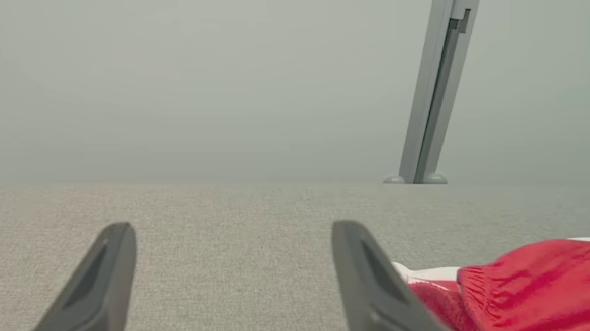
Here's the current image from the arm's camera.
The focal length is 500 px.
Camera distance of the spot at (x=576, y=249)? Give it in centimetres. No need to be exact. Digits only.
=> 33
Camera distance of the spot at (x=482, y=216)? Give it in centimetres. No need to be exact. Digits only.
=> 47
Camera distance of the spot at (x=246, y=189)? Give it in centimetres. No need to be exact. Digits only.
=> 49
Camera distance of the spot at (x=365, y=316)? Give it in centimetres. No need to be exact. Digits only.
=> 8
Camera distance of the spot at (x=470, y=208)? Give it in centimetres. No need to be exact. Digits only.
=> 48
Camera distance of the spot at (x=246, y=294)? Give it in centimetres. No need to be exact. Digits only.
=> 33
